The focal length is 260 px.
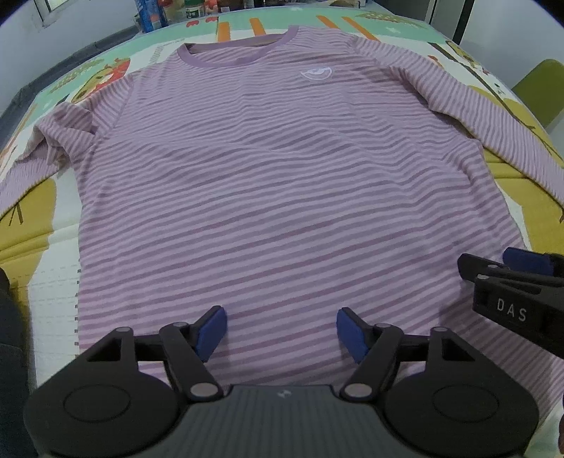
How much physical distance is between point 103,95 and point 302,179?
0.332 m

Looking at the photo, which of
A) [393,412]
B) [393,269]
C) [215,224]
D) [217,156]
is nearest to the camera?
[393,412]

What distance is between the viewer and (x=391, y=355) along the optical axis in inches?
2.92

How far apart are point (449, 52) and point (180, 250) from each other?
2.185ft

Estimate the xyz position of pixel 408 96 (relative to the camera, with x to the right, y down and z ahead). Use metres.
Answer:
(0.148, -0.177, 0.250)

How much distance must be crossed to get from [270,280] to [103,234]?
15.5 centimetres

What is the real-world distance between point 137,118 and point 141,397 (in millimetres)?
315

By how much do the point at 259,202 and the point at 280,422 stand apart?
161 mm

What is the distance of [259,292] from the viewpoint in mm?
165

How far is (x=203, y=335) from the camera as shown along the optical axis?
0.340 feet

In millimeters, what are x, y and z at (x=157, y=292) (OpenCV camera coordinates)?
(-90, 34, 172)

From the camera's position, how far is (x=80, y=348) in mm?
155

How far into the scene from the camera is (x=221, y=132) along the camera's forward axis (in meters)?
0.227

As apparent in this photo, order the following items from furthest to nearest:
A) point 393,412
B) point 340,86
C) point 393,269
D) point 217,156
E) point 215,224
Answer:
point 340,86 > point 217,156 > point 215,224 > point 393,269 > point 393,412

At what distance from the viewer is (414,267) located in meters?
0.166

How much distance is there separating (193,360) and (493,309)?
0.138 meters

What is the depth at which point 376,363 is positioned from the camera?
0.070 metres

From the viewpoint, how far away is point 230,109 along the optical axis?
241 mm

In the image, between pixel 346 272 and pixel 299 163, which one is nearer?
pixel 346 272

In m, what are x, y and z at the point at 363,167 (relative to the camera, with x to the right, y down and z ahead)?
(0.067, -0.065, 0.205)

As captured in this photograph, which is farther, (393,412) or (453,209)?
(453,209)

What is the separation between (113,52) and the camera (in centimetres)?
42.1

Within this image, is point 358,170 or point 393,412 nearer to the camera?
point 393,412
